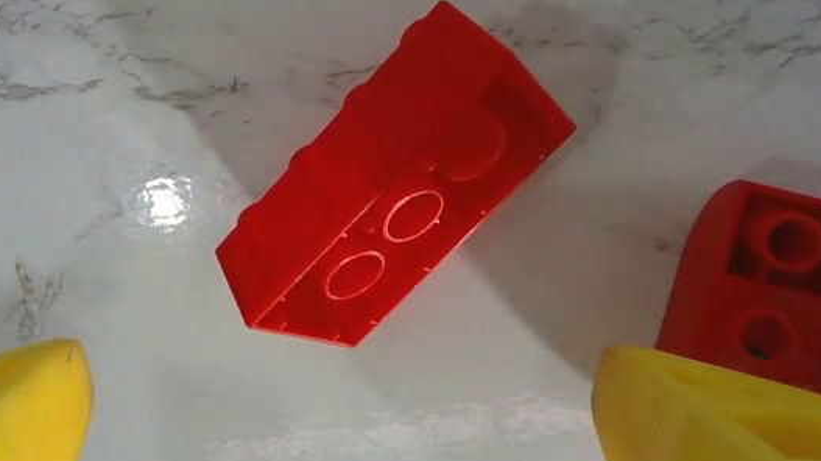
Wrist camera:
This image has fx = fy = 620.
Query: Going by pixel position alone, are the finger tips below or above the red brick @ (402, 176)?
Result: The finger tips appear below the red brick @ (402, 176) in the picture.
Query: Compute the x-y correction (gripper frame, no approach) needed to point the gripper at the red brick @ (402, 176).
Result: Move the gripper 1.0 cm to the right and 2.4 cm up.
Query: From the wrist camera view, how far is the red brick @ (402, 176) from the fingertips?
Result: It measures 3.3 cm.
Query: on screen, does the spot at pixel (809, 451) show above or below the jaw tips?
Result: In the 2D image, the spot at pixel (809, 451) is below the jaw tips.
